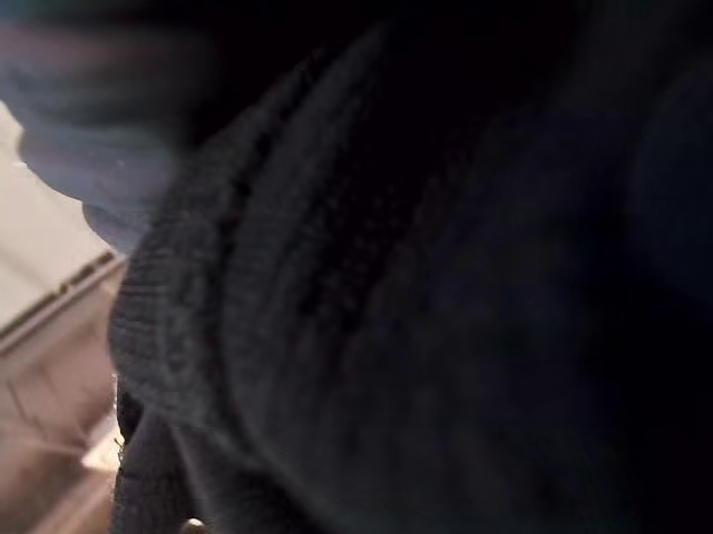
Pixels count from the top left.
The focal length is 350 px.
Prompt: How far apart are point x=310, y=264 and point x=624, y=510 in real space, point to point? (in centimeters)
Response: 5.1 cm.

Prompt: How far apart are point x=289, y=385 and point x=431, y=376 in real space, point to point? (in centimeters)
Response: 2.5 cm.

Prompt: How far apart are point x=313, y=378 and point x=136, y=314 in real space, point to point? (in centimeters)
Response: 3.6 cm.

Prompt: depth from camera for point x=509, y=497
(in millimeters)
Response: 46 mm.

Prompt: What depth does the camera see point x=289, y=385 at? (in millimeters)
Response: 62 mm.

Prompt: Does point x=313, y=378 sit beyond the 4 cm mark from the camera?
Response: Yep.

